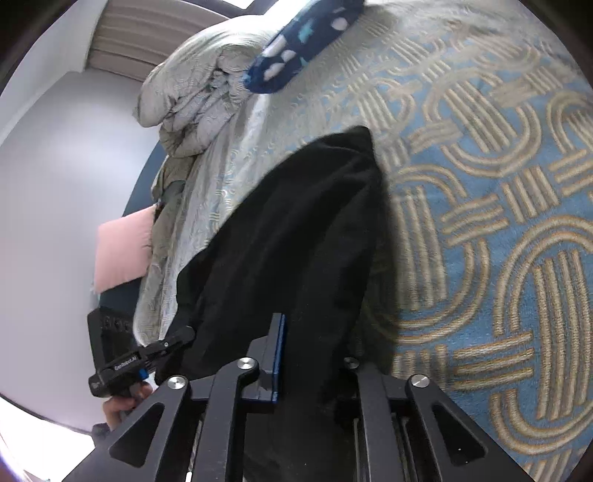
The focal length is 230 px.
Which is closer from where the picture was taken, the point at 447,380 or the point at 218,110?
the point at 447,380

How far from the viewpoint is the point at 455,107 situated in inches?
3.38

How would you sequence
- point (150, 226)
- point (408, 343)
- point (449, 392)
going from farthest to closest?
1. point (150, 226)
2. point (408, 343)
3. point (449, 392)

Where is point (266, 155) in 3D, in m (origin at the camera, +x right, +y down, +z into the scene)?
(-0.040, -0.135, 0.278)

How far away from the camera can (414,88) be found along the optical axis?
0.112 metres

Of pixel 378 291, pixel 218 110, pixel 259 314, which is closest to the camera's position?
pixel 378 291

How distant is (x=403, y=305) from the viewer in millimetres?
91

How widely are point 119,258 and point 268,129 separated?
0.936m

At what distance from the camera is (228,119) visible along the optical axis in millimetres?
624

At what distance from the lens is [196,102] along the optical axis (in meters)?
0.605

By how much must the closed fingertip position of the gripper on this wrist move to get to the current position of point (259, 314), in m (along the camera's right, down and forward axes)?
(-0.024, -0.002, 0.010)

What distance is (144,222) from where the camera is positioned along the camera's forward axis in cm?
92.9

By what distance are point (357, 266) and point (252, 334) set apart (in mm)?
83

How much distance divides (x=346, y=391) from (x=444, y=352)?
41 millimetres

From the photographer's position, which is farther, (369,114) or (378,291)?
(369,114)

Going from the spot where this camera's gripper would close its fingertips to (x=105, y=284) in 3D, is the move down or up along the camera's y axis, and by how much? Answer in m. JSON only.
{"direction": "down", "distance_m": 0.085}

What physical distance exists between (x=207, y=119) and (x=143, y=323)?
0.774m

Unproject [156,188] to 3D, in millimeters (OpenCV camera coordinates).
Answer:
(-727, -365, 989)

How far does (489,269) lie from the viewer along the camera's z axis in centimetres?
6.5

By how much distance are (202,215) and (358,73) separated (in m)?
0.420

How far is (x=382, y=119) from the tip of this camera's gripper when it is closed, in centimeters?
14.8

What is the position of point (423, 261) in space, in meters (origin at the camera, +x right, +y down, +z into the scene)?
(0.056, 0.001, 0.090)

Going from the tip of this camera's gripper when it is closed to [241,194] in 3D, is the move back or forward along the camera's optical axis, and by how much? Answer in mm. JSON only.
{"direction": "forward", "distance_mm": 177}

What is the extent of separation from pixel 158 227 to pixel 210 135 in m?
0.426

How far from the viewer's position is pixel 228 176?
0.393m

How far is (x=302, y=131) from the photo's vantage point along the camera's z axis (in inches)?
8.44
